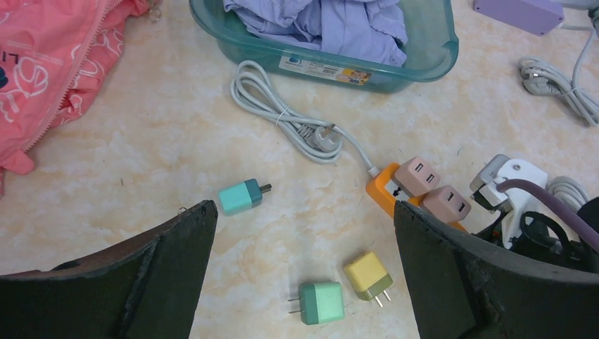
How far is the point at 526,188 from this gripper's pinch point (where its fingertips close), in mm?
200

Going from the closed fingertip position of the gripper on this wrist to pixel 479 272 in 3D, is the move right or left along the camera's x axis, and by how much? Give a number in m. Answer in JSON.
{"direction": "right", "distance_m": 0.045}

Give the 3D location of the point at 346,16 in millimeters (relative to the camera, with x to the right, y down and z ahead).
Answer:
(57, -210, 416)

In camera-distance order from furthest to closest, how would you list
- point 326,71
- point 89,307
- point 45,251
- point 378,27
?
point 378,27 > point 326,71 > point 45,251 > point 89,307

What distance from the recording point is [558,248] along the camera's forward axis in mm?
273

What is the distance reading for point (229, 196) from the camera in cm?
33.6

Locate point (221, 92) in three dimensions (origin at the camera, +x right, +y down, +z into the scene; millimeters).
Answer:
(-114, -106, 417)

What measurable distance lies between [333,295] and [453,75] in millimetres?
417

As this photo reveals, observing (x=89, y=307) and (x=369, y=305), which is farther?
(x=369, y=305)

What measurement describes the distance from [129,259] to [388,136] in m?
0.42

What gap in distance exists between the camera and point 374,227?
1.321ft

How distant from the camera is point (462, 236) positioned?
10.0 centimetres

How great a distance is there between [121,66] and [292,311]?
0.38m

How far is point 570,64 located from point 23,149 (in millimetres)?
891

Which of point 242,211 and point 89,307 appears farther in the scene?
point 242,211

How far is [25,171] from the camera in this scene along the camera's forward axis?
1.074 ft

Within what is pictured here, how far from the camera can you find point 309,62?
15.64 inches

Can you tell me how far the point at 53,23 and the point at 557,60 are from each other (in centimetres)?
80.7

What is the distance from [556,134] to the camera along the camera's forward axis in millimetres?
530

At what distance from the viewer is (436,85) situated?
50.6 cm

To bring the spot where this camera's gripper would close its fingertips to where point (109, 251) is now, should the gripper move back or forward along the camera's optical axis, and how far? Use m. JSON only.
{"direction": "back", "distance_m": 0.063}

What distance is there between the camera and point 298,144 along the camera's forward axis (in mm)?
406

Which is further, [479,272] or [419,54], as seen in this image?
[419,54]

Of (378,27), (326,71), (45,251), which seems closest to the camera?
(45,251)

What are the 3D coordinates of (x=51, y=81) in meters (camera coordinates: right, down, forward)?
(-0.258, -0.090, 0.307)

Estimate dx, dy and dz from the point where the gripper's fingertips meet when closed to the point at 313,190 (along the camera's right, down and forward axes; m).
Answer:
(0.012, 0.008, 0.252)

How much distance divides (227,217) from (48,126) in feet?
0.71
